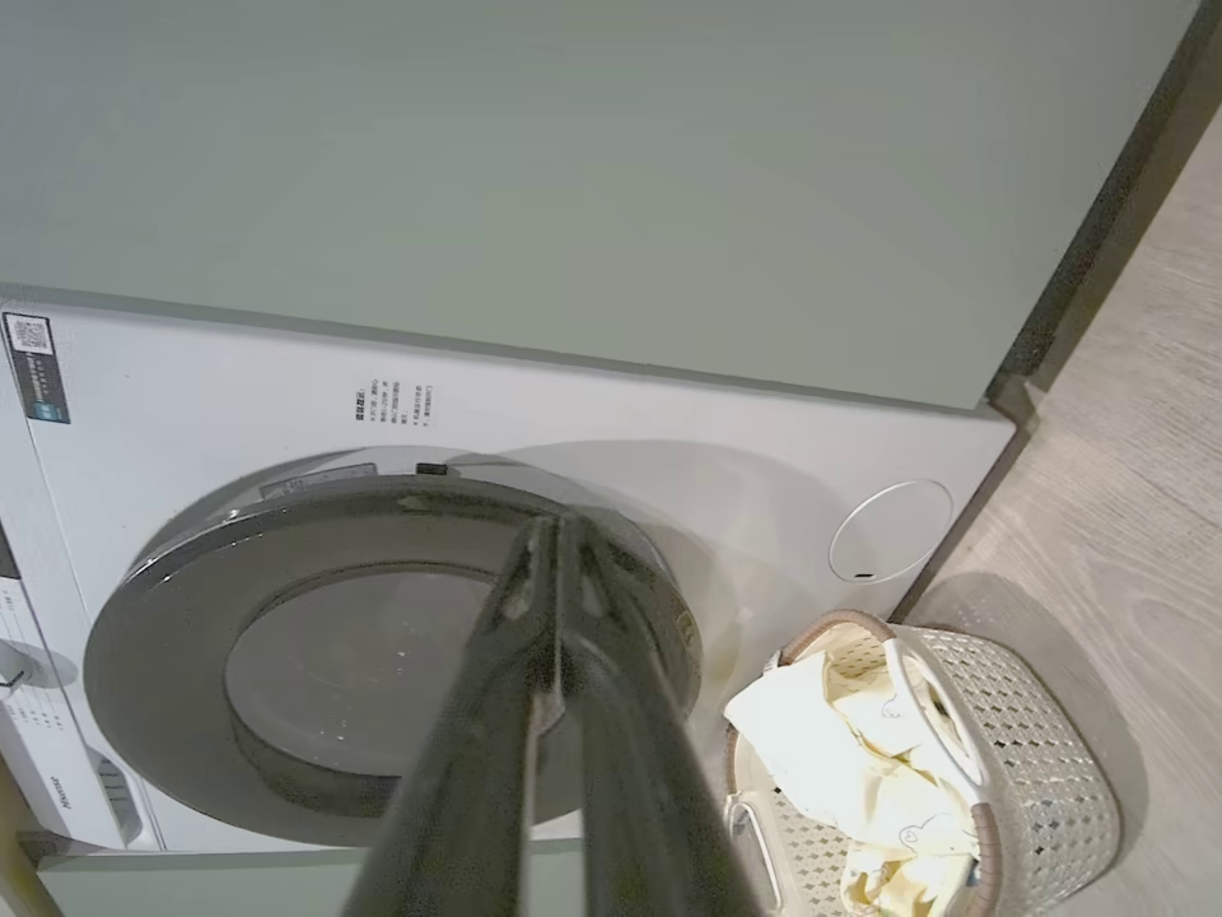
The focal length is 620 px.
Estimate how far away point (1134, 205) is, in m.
0.443
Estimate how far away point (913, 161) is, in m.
0.363
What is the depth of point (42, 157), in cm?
29.3
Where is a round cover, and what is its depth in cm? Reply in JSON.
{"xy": [890, 531], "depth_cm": 53.1}
